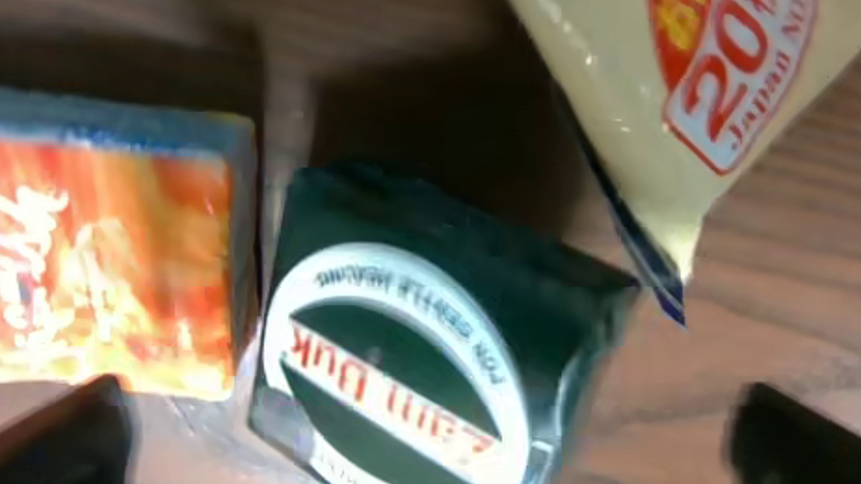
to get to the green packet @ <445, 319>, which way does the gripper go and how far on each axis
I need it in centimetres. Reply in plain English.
In the end effector's own frame, reaching the green packet @ <445, 319> takes a move of 0.1 cm to the right, 1.3 cm up and 0.9 cm forward.

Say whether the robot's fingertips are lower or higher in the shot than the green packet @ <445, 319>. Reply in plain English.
The robot's fingertips are lower in the shot.

